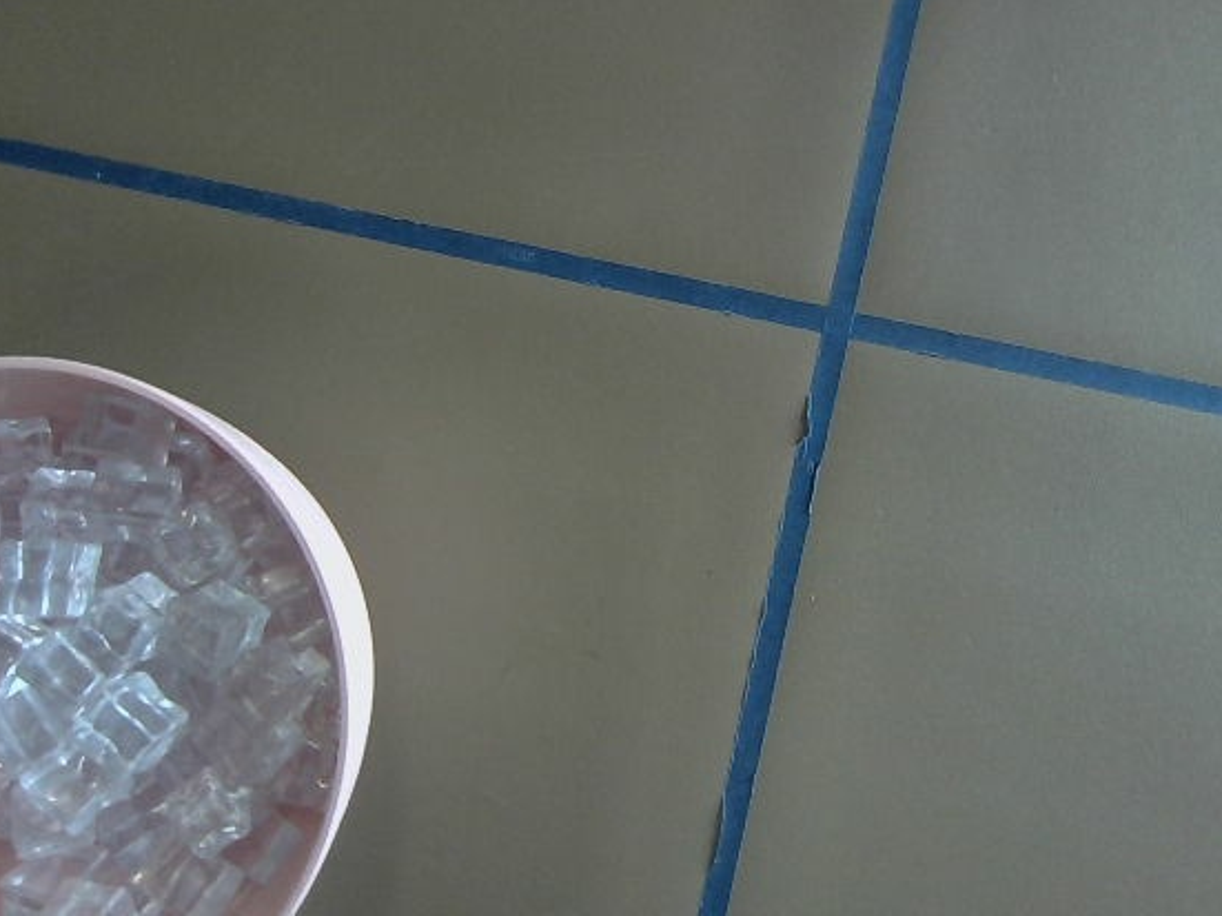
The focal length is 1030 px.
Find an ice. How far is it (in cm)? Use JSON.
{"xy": [43, 582], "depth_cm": 32.6}
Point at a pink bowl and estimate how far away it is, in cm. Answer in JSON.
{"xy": [23, 384], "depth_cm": 30.9}
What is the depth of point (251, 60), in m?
0.395
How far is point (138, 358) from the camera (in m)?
0.392
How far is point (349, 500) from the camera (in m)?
0.386
